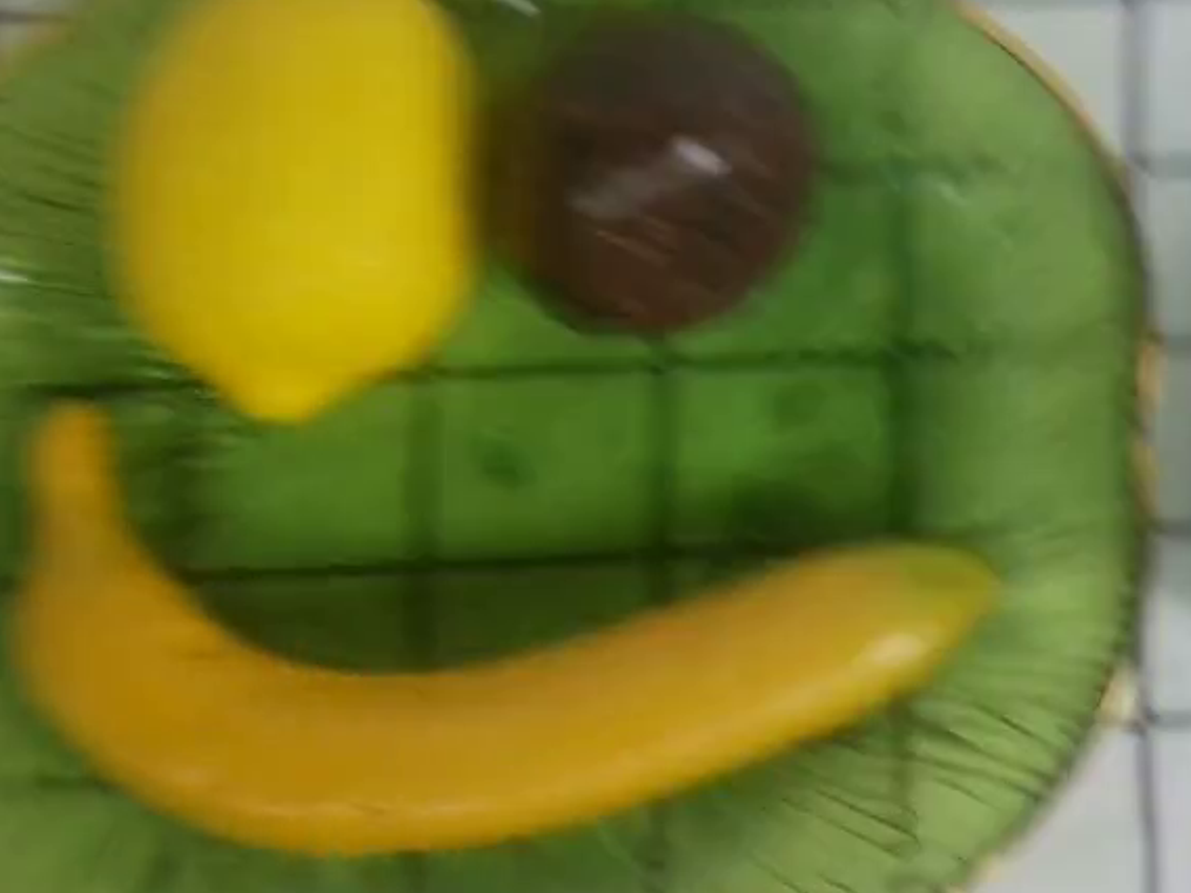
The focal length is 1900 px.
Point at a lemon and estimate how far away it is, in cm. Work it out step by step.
Location: (296, 233)
Opposite edges: (113, 185), (472, 179)
Size in the image = √((472 - 113)² + (185 - 179)²) = 359 px
Real size ≈ 6.0 cm
Depth = focal length × real size / size in the image = 1900 × 6.0 / 359 = 31.8 cm
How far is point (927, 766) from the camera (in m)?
0.352
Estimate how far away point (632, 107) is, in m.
0.317
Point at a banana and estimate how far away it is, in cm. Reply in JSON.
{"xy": [305, 757], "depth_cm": 32.1}
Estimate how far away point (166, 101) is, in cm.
32.0
